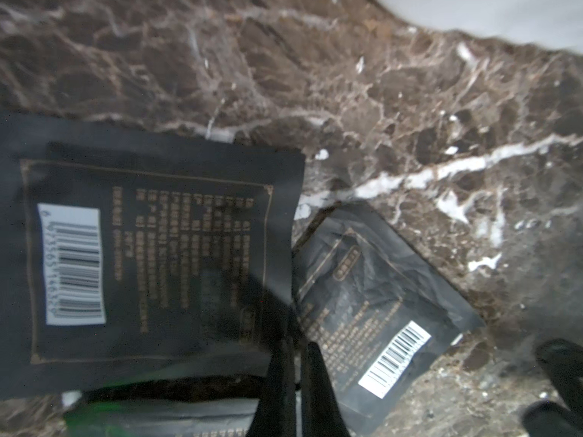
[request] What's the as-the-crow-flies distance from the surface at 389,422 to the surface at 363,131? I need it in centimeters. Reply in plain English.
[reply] Between the surface at 389,422 and the surface at 363,131, the distance is 13.3 cm.
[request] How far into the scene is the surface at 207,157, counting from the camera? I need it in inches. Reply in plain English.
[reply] Relative to the camera, the surface at 207,157 sits at a depth of 3.1 in.
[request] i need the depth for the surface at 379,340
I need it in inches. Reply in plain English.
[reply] Looking through the camera, the surface at 379,340 is about 4.4 in away.
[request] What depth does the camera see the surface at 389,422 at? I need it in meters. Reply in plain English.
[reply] Relative to the camera, the surface at 389,422 sits at a depth of 0.129 m.
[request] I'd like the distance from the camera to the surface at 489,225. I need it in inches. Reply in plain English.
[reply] In camera coordinates, the surface at 489,225 has a depth of 4.4 in.
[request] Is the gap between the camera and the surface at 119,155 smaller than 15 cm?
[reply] Yes.
